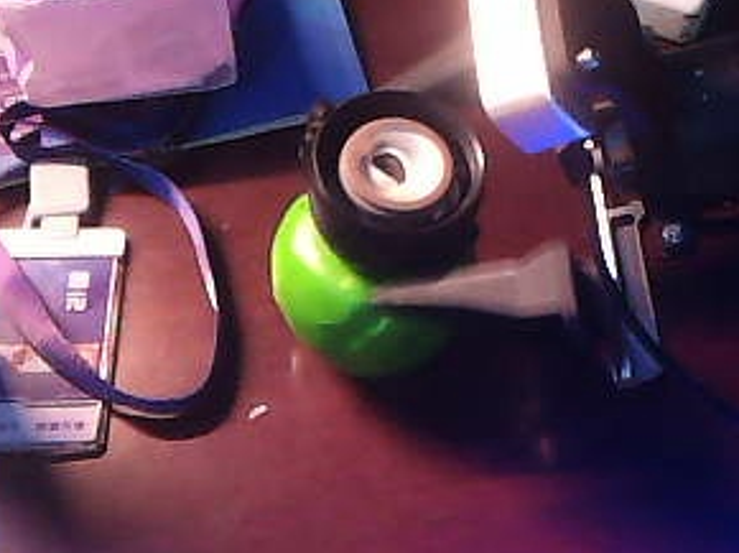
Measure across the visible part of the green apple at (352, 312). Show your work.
Physical span ≈ 7.4 cm
Opposite edges: (273, 236), (411, 368)
Span in pixels = √((411 - 273)² + (368 - 236)²) = 191 px
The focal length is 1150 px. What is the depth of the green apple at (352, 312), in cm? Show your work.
Depth = focal length · physical span / span in pixels = 1150 · 7.4 / 191 = 44.6 cm
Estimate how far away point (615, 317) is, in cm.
37.3
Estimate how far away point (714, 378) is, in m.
0.476
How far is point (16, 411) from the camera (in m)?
0.469
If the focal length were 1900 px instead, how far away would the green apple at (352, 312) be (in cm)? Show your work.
Depth = focal length · physical span / span in pixels = 1900 · 7.4 / 191 = 73.6 cm
